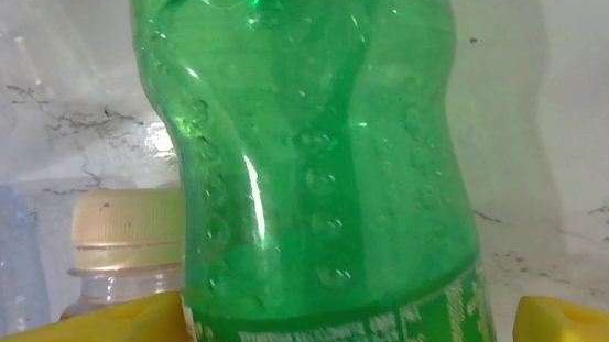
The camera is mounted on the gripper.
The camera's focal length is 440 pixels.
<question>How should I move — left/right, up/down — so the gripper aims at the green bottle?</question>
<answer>You'd go 1.0 cm to the left and 5.8 cm up.</answer>
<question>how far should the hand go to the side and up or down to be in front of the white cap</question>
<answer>Translate 5.2 cm to the left and 1.4 cm up.</answer>
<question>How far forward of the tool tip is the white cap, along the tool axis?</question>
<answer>1.2 cm in the pointing direction.</answer>
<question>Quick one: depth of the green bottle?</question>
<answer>Approximately 7.0 cm.</answer>
